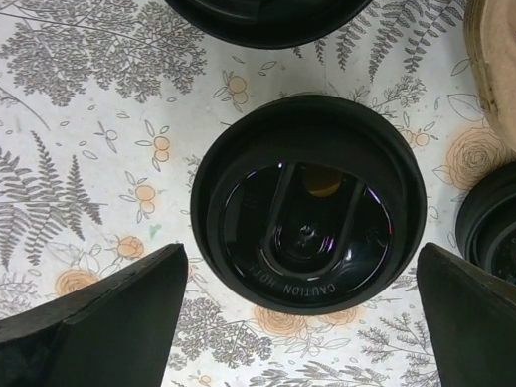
Operator: How far left or right should I steer the arm to line up with the black lid at (267, 2)? No need to be exact. Tell me briefly.
Robot: That's 1 cm to the left.
Operator: Given the gripper's current pointing direction, how far ahead of the fingertips is the black lid at (267, 2)? No need to be exact. Tell me briefly.
Robot: It's 4 cm.
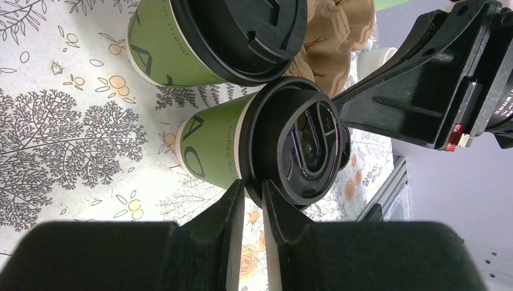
Operator: How far left or right should I steer the arm to line up with the white cup at (372, 59)? No need to be exact. Tell me briefly.
Robot: That's 21 cm to the right.
Operator: Given the gripper's current pointing direction, how far ahead of the fingertips is the green cup at (204, 42)? No need to be exact. Tell me briefly.
Robot: It's 4 cm.
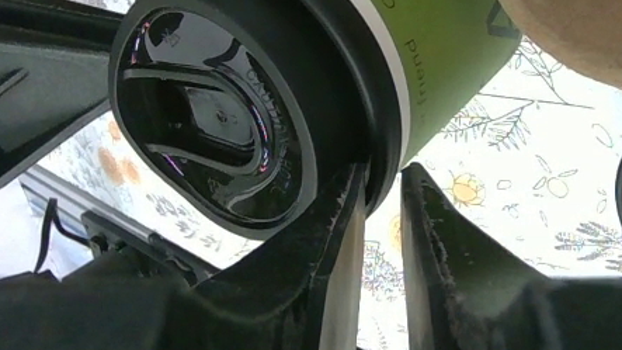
Operator: How far left or right should I steer the arm to line up with the lid at (240, 117)? No need to be exact. Tell me briefly.
Robot: That's 3 cm to the left.
Operator: Given the gripper's current pointing direction, how far ahead of the fingertips is the lid at (240, 117)? No need to be exact. Tell me briefly.
Robot: It's 1 cm.
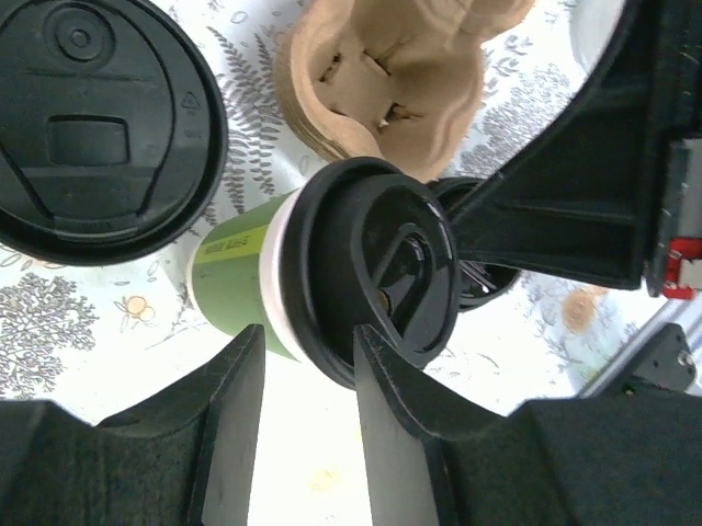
Operator: How far left or right should I steer the arm to line up with the black plastic lid at (488, 279)? No need to be exact. Tell me briefly.
Robot: That's 11 cm to the right.
Operator: Given the gripper's current pointing direction, how far ahead of the fingertips is the black plastic lid at (488, 279)? No need to be exact. Tell me briefly.
Robot: It's 11 cm.
